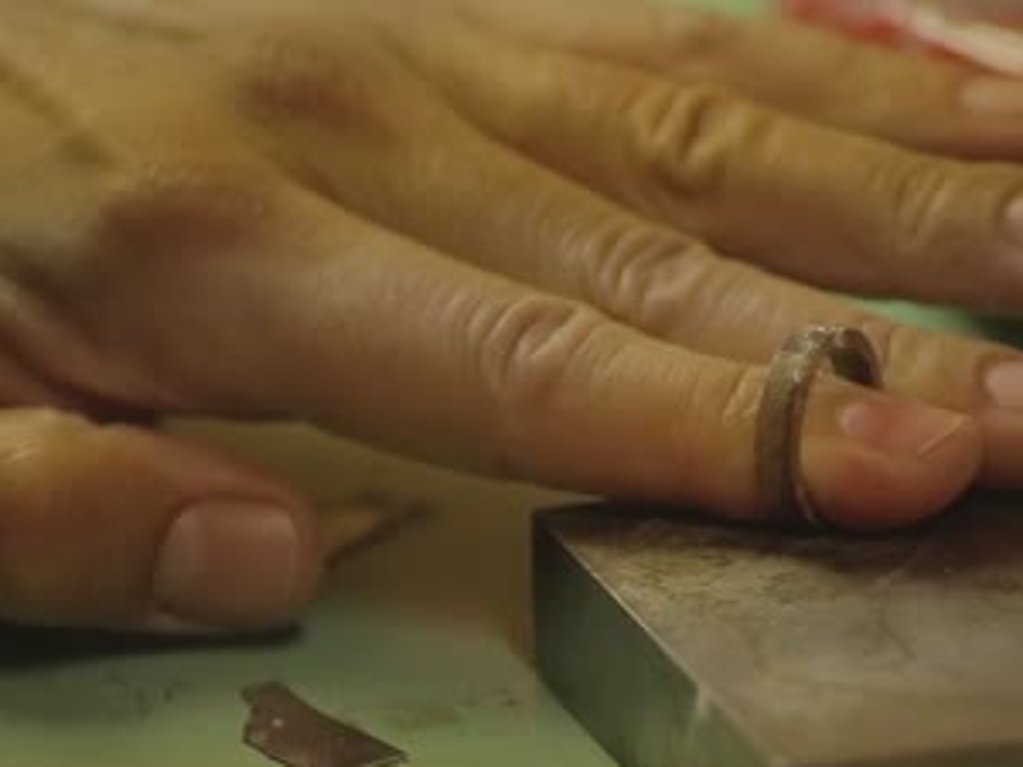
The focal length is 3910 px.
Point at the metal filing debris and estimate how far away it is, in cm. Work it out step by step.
Pixel: (308, 738)
Edges: (243, 697), (400, 761)
Size in pixels = sqrt((400 - 243)**2 + (761 - 697)**2) = 170 px
Physical size ~ 1.6 cm
Depth = focal length * physical size / size in pixels = 3910 * 1.6 / 170 = 36.8 cm
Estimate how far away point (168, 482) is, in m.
0.39
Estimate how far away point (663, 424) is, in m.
0.39
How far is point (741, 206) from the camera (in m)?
0.45
